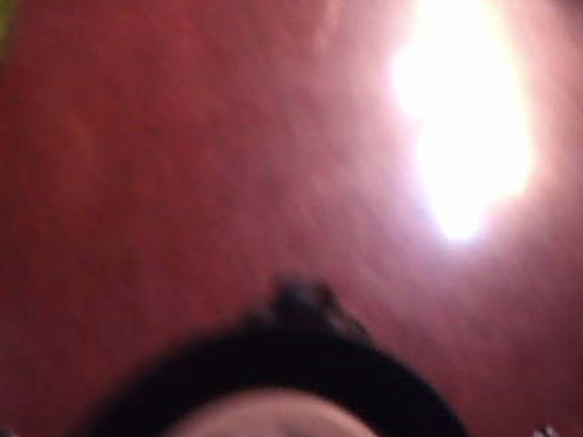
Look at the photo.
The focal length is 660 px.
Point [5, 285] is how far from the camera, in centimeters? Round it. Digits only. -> 16
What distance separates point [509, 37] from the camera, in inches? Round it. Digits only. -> 8
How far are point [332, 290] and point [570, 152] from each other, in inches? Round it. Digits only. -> 3
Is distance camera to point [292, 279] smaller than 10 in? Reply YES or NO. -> YES
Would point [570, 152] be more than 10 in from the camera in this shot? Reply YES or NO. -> NO
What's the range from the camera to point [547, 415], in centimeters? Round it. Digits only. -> 14
